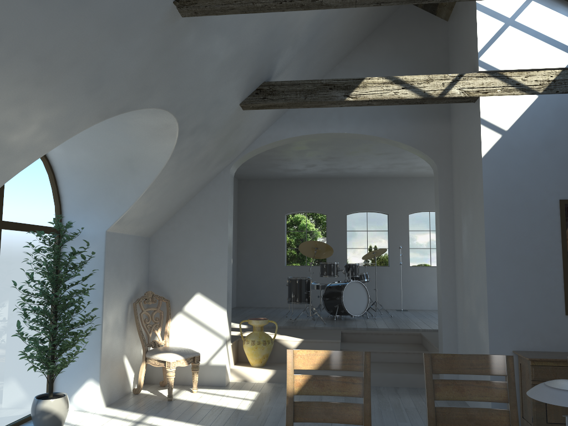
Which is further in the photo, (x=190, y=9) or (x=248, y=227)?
(x=248, y=227)

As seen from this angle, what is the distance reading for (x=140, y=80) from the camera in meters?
3.47

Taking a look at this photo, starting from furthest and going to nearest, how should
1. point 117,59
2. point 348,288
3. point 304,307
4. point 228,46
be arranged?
point 304,307 → point 348,288 → point 228,46 → point 117,59

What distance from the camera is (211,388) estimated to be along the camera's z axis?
5898 mm

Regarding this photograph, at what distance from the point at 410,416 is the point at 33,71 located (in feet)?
14.3

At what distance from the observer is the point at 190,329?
240 inches

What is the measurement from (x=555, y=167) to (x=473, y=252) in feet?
3.60

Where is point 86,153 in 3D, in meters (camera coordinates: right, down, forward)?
(-1.95, -0.59, 4.87)

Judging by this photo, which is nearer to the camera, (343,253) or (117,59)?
(117,59)

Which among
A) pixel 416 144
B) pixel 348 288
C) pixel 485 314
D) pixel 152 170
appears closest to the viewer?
pixel 485 314

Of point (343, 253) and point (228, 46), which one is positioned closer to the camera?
point (228, 46)

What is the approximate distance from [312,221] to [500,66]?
6966 mm

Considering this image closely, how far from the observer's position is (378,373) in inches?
238

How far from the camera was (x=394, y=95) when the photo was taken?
15.8 feet

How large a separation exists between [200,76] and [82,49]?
50.8 inches

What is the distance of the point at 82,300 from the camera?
184 inches

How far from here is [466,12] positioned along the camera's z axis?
17.1 feet

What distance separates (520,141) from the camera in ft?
15.2

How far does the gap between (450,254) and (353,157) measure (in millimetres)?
3681

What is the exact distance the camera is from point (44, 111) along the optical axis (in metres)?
3.01

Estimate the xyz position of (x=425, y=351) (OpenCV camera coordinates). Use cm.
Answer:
(191, 188, 667)

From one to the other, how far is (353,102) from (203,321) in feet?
10.5

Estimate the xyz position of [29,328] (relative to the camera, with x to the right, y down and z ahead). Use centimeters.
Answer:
(-243, 110, 469)
